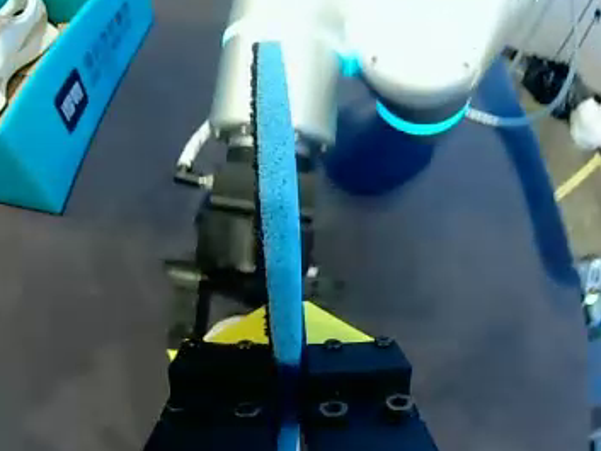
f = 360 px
Is the distance from the camera to the insole located at 274,176 greater than the distance to the surface at 515,68?
A) Yes
B) No

B) No

So how far away from us is the surface at 257,349 in this picture?
A) 0.094 meters
B) 0.064 meters

A) 0.094 meters

Tell me the distance from the viewpoint to the surface at 128,87.
A) 0.205 meters
B) 0.423 meters

B) 0.423 meters

Which one is more in the foreground, the surface at 155,94 or the surface at 113,356?
A) the surface at 113,356
B) the surface at 155,94

A) the surface at 113,356

